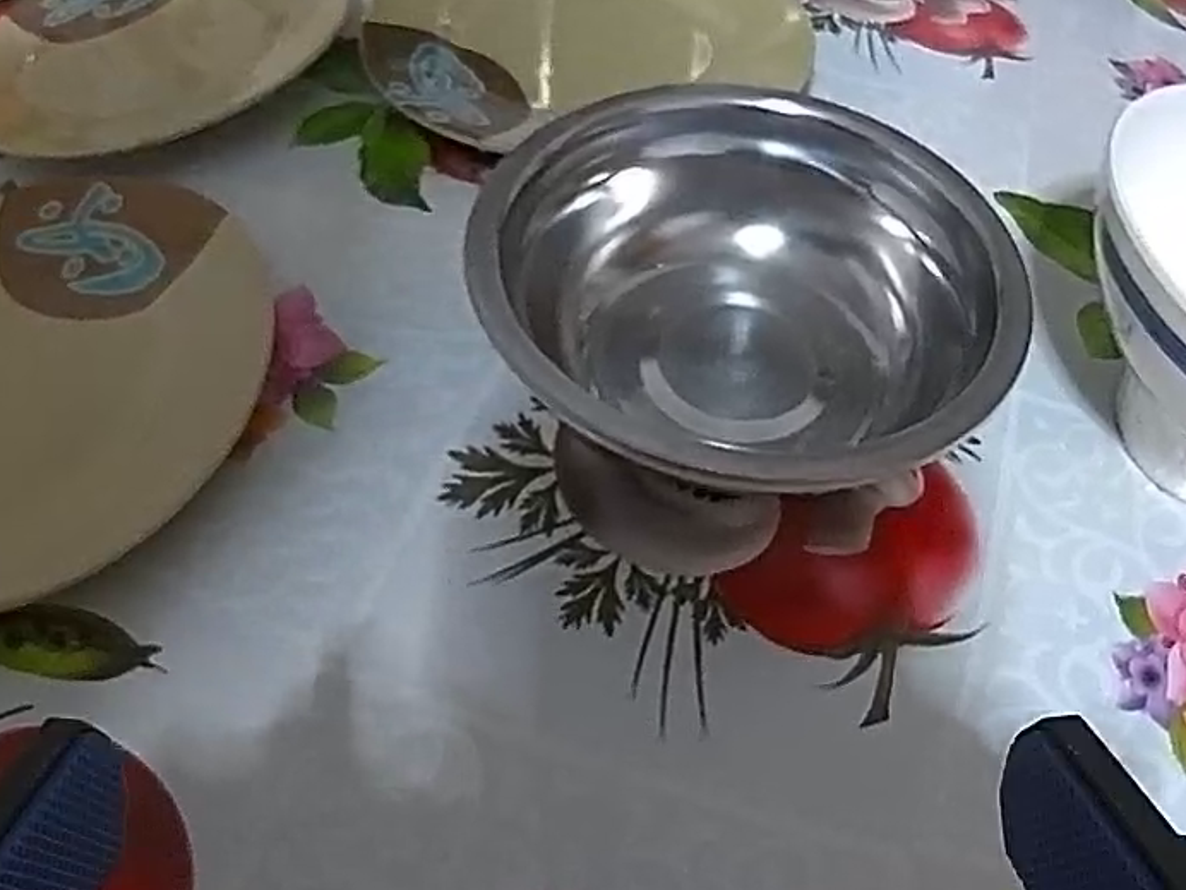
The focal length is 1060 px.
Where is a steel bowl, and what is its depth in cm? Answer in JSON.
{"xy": [754, 288], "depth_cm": 27.6}
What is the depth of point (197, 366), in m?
0.25
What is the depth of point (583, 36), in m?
0.35
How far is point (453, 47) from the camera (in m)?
0.33
